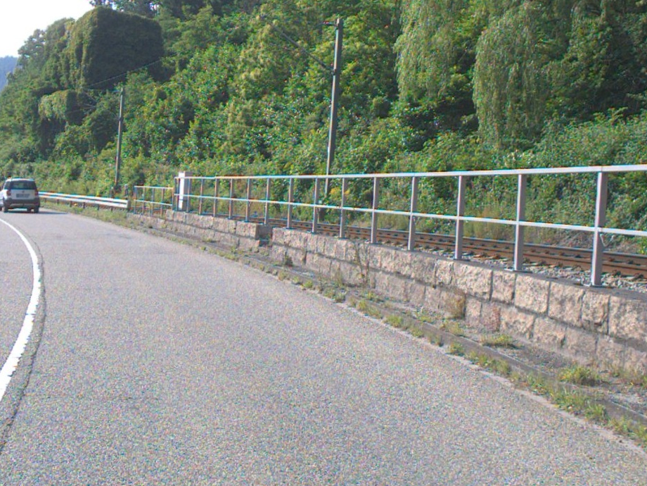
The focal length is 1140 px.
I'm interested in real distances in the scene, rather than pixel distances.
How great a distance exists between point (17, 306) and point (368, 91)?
129ft

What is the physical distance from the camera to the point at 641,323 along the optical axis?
30.4 ft

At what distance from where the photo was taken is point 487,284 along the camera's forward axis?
12648 millimetres

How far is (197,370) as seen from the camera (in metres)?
9.76

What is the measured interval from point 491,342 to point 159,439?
4712 mm

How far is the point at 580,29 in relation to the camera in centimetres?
3295

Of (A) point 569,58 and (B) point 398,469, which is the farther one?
(A) point 569,58

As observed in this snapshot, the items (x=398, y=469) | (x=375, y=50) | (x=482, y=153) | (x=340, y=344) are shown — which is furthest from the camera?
(x=375, y=50)

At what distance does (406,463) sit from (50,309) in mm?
8581

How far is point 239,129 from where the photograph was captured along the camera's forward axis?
2551 inches

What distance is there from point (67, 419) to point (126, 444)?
0.81 m

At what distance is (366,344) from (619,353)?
2.83 metres

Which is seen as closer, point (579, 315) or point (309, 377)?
point (309, 377)

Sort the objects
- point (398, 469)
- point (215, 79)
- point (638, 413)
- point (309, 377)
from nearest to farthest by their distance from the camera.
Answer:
1. point (398, 469)
2. point (638, 413)
3. point (309, 377)
4. point (215, 79)

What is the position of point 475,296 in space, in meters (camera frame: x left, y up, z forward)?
(-1.71, -0.58, 13.12)

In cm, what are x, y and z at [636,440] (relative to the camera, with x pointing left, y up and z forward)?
(-197, -118, 747)

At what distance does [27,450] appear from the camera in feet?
21.8

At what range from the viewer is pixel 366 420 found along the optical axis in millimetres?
7861

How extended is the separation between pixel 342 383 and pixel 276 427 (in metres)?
1.85

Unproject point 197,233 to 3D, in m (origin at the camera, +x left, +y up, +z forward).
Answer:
(3.66, 0.26, 32.83)

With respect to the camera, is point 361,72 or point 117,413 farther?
point 361,72

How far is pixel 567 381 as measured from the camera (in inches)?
351

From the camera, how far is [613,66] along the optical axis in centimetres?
3990
